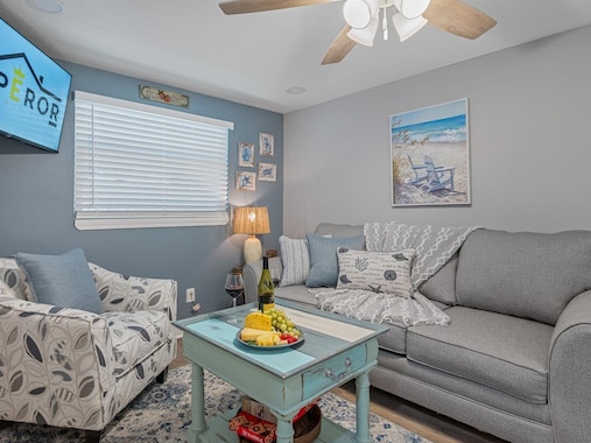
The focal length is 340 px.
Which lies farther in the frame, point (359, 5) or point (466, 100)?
point (466, 100)

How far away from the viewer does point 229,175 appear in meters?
3.48

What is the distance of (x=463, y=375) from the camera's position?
173 centimetres

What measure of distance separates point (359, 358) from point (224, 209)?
2326 mm

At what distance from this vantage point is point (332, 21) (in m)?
2.04

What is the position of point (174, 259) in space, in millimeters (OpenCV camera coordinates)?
(-1112, 343, 3084)

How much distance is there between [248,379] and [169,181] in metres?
2.24

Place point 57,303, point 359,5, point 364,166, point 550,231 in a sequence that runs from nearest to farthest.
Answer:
point 359,5 → point 57,303 → point 550,231 → point 364,166

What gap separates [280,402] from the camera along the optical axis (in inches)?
46.3

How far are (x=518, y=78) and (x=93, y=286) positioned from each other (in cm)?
316

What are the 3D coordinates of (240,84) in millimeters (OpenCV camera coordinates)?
(-499, -1234, 3033)

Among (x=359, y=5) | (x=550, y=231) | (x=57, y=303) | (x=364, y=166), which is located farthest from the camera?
(x=364, y=166)

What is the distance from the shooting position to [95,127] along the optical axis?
2.63 meters

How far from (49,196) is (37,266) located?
2.67ft

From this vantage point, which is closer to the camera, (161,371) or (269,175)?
(161,371)

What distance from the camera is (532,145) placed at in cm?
241

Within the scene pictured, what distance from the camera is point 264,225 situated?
11.3 feet

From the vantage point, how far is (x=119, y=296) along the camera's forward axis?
2.25 m

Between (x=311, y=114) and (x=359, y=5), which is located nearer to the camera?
(x=359, y=5)

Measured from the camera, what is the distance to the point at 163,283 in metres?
2.35

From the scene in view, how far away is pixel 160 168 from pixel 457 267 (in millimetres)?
2528

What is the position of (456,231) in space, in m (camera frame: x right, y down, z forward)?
(1.16, 0.07, 2.54)

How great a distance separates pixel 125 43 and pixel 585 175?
10.2ft
